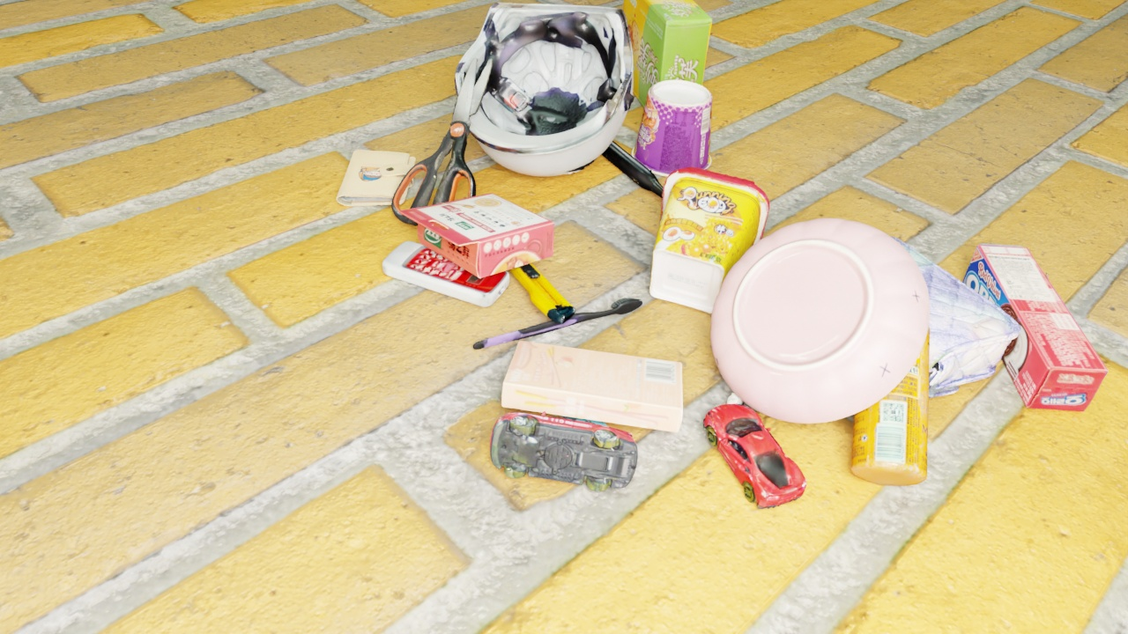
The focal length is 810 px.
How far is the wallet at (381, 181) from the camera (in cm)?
101.7
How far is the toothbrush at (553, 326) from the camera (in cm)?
81.9
